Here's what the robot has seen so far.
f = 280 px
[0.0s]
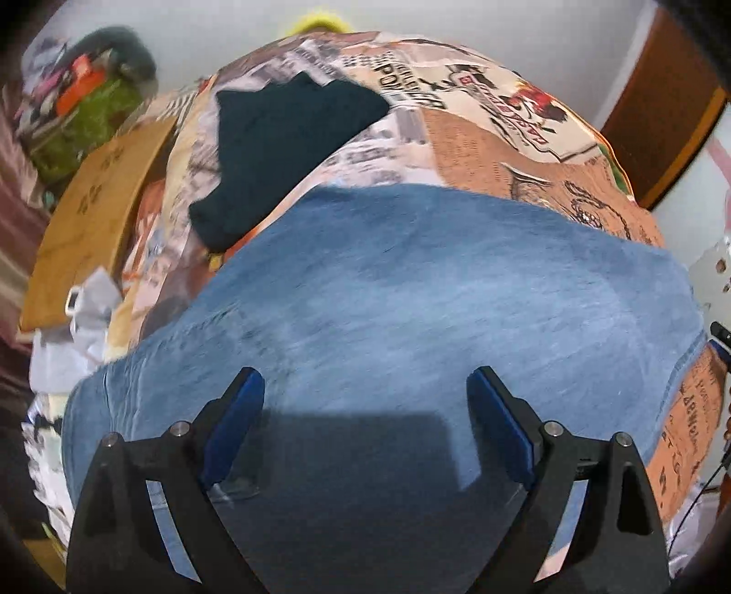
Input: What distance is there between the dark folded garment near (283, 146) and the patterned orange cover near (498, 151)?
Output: about 26.5 cm
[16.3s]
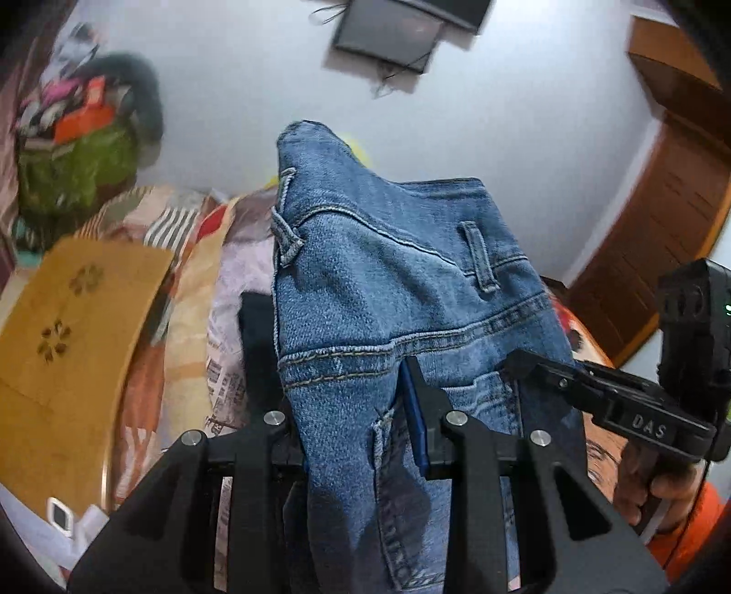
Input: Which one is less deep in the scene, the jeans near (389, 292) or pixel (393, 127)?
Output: the jeans near (389, 292)
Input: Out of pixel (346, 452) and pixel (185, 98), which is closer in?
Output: pixel (346, 452)
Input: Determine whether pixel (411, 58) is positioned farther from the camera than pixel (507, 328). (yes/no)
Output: yes
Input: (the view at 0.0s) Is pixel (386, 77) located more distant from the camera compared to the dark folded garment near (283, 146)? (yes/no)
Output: yes
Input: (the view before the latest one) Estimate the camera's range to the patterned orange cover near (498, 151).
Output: about 29.5 cm
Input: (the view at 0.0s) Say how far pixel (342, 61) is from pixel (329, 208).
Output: about 51.8 cm
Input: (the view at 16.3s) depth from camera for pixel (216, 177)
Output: about 111.6 cm
